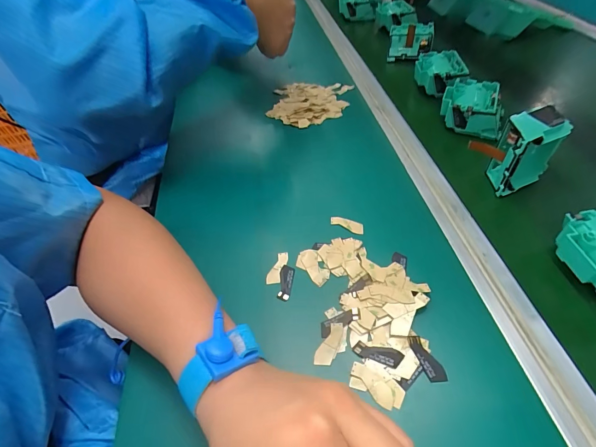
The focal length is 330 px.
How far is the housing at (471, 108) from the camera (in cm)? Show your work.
Opposite edges: (471, 78), (471, 136)
True size ≈ 7.5 cm
Size in pixels = 136 - 78 = 58 px
Distance = focal length * true size / size in pixels = 330 * 7.5 / 58 = 42.7 cm
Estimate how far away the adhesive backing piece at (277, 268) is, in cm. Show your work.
Opposite edges: (283, 252), (271, 284)
True size ≈ 3.3 cm
Size in pixels = sqrt((283 - 271)^2 + (284 - 252)^2) = 34 px
Distance = focal length * true size / size in pixels = 330 * 3.3 / 34 = 32.0 cm
